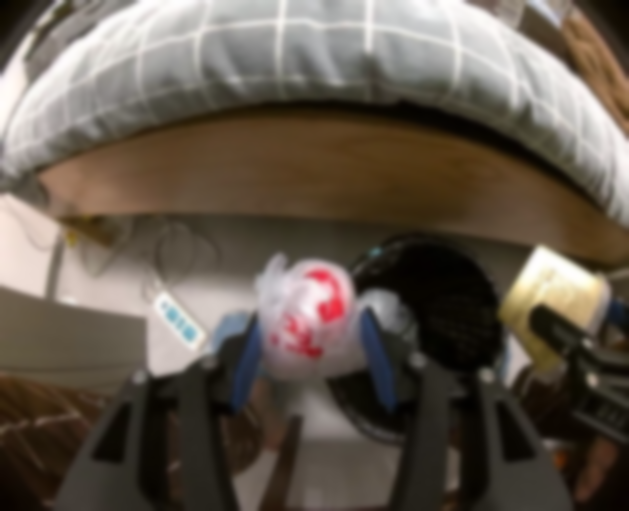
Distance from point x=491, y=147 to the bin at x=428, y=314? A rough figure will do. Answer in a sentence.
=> It comes to 379 millimetres.
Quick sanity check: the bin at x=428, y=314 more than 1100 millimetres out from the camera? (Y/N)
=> N.
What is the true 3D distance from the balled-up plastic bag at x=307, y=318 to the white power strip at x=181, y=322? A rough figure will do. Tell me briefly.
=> Straight line: 525 millimetres.
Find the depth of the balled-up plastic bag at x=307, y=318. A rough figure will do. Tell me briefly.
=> About 94 millimetres.
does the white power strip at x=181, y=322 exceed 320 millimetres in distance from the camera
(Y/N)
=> Y.
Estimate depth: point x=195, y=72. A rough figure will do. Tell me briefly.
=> Close to 97 millimetres.
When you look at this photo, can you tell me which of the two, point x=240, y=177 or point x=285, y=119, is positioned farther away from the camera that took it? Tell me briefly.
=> Farther: point x=240, y=177
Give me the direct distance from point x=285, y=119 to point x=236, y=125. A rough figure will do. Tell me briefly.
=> Roughly 39 millimetres in a straight line.
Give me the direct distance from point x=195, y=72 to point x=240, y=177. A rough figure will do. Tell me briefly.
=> About 138 millimetres, straight-line.
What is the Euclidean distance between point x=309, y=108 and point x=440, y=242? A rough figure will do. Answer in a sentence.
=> It comes to 248 millimetres.
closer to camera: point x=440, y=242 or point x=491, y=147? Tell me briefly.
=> Looks like point x=491, y=147.
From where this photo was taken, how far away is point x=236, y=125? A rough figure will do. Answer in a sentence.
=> I'd estimate 162 millimetres.
